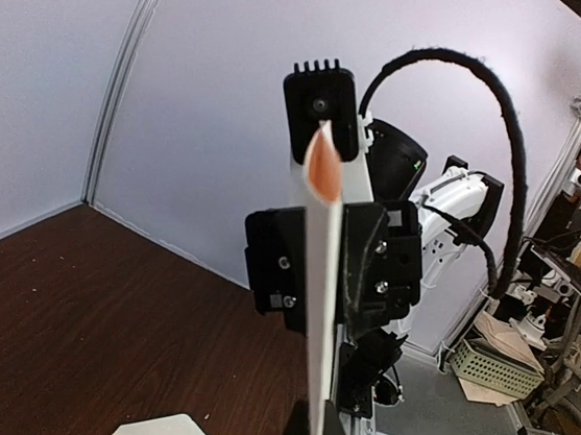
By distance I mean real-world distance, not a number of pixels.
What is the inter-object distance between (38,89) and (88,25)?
0.168m

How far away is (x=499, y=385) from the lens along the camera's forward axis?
0.713 metres

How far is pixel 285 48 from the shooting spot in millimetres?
688

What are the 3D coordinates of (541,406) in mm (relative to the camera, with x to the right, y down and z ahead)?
(1414, 1061, 1428)

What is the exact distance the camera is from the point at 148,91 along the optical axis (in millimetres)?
763

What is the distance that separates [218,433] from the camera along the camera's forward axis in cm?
41.4

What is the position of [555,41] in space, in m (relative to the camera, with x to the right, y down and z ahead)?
(0.582, -0.405, 0.562)

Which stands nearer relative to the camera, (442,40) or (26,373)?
(26,373)

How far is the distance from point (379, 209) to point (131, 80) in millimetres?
809

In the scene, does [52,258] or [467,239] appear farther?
[52,258]

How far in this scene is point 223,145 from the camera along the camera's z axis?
0.766 meters

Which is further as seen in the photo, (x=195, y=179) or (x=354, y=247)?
(x=195, y=179)

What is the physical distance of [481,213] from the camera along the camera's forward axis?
445mm

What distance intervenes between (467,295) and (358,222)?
0.745 meters

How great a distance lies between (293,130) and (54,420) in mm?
437

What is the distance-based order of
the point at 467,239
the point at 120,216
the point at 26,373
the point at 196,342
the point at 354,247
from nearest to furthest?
the point at 354,247 < the point at 26,373 < the point at 467,239 < the point at 196,342 < the point at 120,216

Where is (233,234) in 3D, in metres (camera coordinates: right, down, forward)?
(-0.135, 0.039, 0.818)

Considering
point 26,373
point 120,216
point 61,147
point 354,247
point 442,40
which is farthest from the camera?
point 120,216

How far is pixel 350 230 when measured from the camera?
152mm

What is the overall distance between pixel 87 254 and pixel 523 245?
0.939 m

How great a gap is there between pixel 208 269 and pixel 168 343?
0.267 metres

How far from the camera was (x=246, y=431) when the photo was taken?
43.5cm

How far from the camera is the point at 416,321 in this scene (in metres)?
0.805
